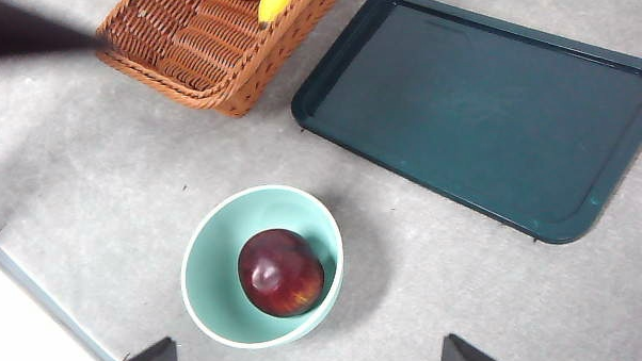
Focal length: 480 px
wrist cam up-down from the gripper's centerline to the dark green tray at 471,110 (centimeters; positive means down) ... -2.6
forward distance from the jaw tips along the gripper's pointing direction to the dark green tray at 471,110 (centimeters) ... 29.6
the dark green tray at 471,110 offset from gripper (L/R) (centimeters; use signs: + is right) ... 13.1
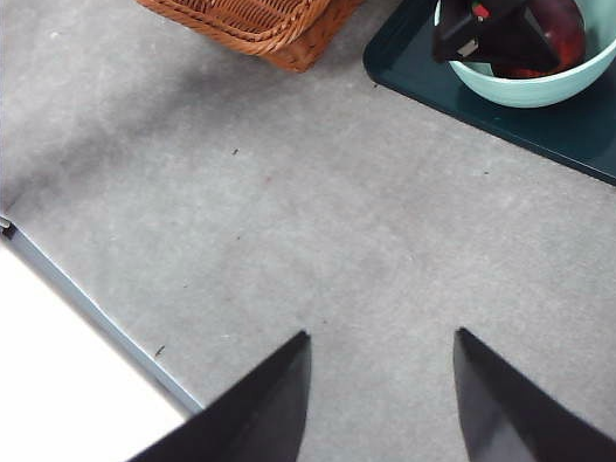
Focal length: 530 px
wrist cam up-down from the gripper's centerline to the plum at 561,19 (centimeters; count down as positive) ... -7.0
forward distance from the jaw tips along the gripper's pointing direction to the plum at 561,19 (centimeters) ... 23.2
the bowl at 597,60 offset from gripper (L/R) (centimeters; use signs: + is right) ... 12.1
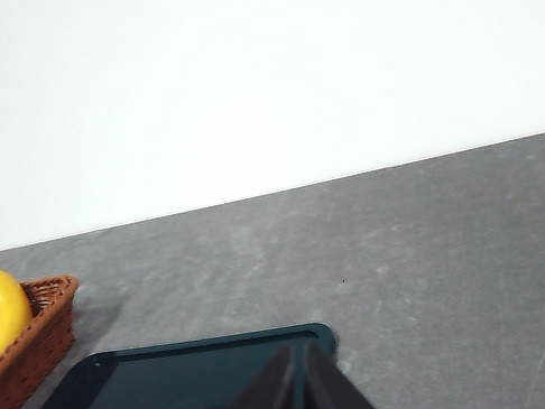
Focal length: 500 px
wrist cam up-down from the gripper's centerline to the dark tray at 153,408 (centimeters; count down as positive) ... 21.0
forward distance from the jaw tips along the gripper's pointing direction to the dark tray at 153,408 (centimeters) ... 23.6
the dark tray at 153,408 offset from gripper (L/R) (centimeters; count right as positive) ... -11.9
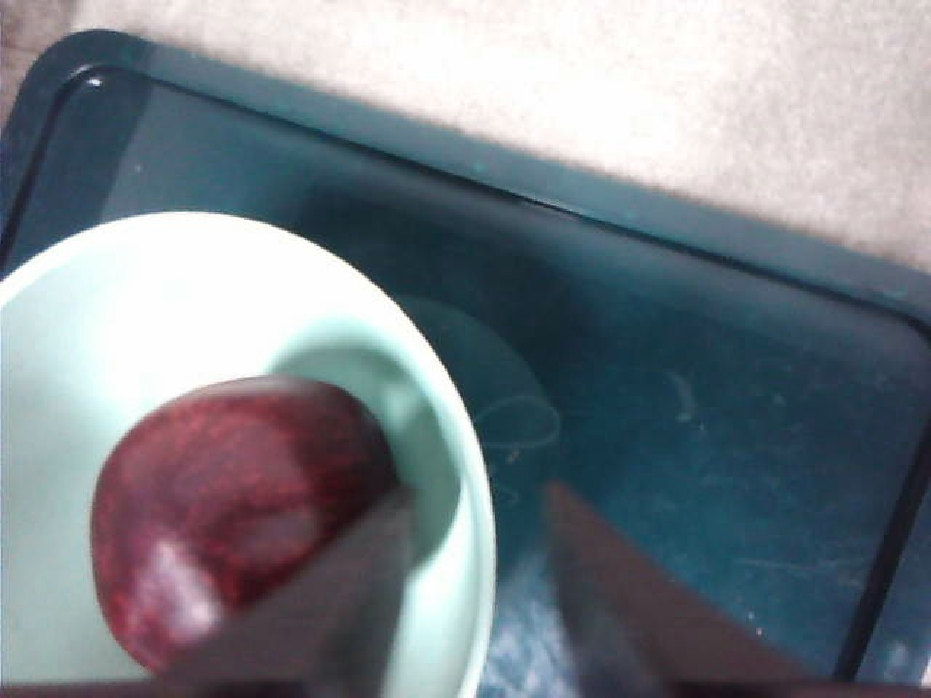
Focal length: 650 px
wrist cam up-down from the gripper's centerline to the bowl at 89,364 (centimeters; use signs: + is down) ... -1.7
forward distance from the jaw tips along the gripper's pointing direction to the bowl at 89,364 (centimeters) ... 2.7
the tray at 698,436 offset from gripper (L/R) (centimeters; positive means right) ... 5.0
